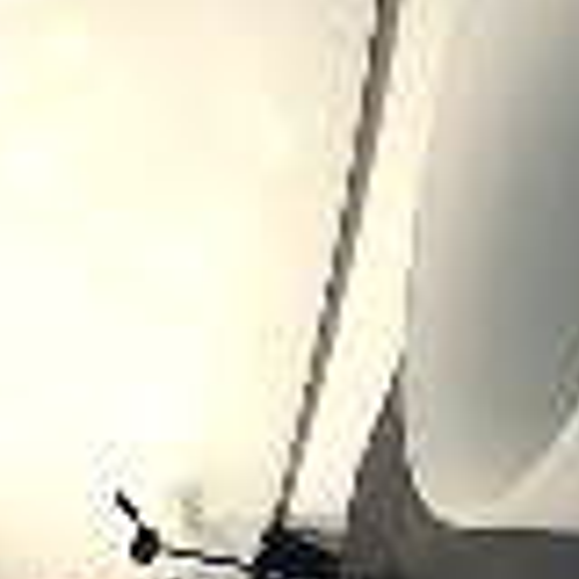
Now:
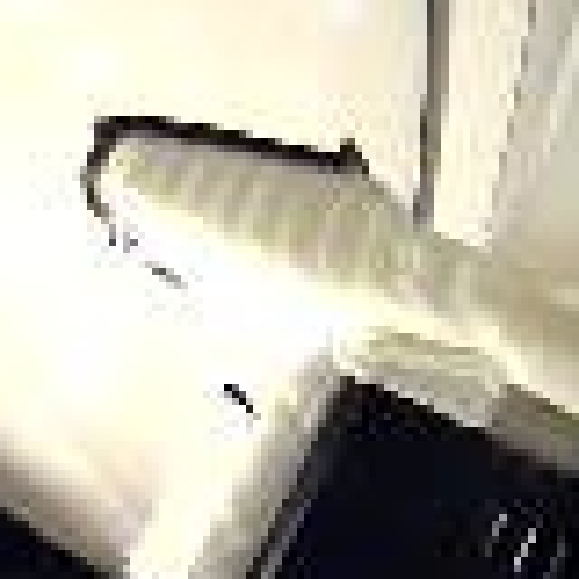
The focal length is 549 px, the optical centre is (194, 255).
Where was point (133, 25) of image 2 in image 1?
[87, 138]
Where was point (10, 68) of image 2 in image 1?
out of view
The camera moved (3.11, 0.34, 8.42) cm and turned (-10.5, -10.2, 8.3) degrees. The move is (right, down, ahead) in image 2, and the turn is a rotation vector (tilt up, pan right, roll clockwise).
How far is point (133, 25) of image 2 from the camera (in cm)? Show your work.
In image 1: (87, 138)
Lens distortion: too large to triangulate
Estimated depth ≈ 77.7 cm
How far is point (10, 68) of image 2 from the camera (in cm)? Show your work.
In image 1: out of view, so can't triangulate
Estimated depth ≈ 90.2 cm
